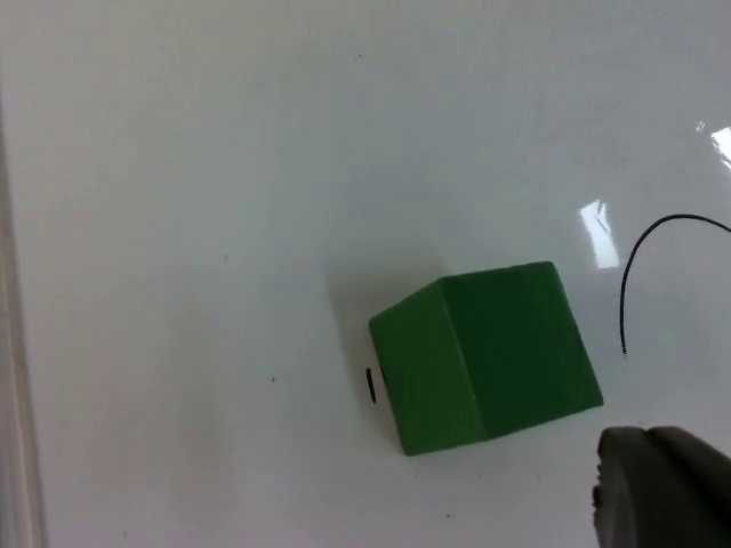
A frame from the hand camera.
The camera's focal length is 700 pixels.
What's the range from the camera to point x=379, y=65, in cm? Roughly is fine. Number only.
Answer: 30
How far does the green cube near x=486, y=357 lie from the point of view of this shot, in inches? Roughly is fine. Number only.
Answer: 8
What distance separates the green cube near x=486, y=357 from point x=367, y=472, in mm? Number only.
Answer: 61
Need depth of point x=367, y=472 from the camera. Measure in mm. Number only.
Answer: 238
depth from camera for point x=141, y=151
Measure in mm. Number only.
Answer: 240
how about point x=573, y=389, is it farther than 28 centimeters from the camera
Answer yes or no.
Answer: No
